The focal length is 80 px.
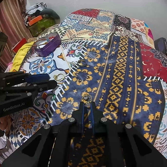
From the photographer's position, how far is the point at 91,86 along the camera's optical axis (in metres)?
0.154

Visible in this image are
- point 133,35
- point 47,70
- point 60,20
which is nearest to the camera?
point 47,70

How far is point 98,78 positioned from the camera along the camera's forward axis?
0.161m

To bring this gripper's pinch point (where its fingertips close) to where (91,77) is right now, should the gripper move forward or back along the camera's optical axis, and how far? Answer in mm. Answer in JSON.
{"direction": "forward", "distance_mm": 33}

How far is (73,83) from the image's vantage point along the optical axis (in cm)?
16.0

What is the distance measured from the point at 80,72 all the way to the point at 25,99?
0.394 feet

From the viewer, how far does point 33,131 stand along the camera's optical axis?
0.104m

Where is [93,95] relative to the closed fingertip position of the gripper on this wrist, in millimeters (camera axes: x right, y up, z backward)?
(14, 18, -16)

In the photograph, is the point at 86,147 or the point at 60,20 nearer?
the point at 86,147

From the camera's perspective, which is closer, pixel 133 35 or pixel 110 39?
pixel 110 39

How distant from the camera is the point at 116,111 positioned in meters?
0.101

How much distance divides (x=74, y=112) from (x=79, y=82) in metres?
0.075

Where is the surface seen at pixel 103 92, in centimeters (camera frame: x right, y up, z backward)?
(3.6, -1.8, -14.3)

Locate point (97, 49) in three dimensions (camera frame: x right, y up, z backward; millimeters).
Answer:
(36, 89, -191)

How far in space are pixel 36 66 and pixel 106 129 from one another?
8.81 inches

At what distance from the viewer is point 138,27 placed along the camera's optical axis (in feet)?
1.269

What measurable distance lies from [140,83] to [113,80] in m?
0.051

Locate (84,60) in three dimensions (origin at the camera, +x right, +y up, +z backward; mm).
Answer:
(2, 59, -194)

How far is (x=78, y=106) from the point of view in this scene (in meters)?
0.136

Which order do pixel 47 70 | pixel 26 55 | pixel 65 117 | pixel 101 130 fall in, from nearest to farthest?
pixel 101 130 < pixel 65 117 < pixel 47 70 < pixel 26 55

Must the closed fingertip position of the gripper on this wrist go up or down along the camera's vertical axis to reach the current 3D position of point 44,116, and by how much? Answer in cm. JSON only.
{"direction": "down", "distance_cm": 2.3}

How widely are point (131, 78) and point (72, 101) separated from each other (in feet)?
0.380

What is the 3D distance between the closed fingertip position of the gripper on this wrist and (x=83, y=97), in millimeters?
20

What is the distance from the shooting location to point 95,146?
0.270ft

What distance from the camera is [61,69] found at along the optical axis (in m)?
0.179

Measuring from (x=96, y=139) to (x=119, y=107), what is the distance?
0.056 metres

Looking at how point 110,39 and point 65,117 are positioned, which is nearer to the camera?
point 65,117
